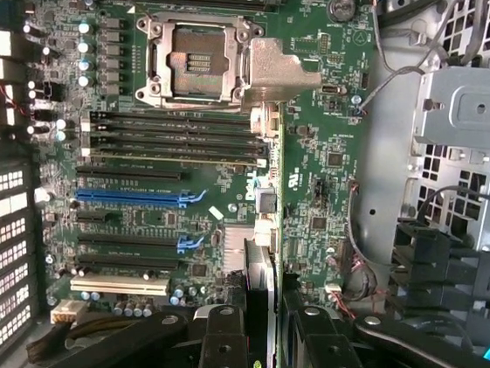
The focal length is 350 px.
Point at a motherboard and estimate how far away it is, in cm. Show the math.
Position in the image: (196, 123)
Edge pixels: (34, 147), (360, 147)
Apparent span = 360 - 34 = 326 px
Physical span ~ 28.3 cm
Distance from the camera = focal length * physical span / apparent span = 350 * 28.3 / 326 = 30.4 cm
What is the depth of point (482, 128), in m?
0.218
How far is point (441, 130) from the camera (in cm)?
21.8
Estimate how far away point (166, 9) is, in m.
0.276
